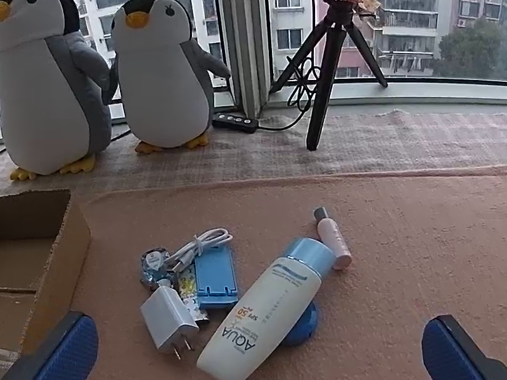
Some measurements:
- Which edge of the photo, left or right, is the box seen at (0, 279) farther from?
= right
- If the charger plug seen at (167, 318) were pushed straight toward the sunscreen bottle seen at (275, 301), which way would it move from the camera's view, left or right?
= right
- If you slide a sheet of paper up over the printed photo from its bottom edge, which of the charger plug or the small pink bottle seen at (337, 242) gets hidden first?
= the charger plug
- Someone behind the camera is looking at the small pink bottle seen at (337, 242). Which way should they turn their head to see the charger plug, right or left?
= left
- For someone facing the lens head-on, which arm, right or left, could reach the box seen at (0, 279) without crossing their body?
= right
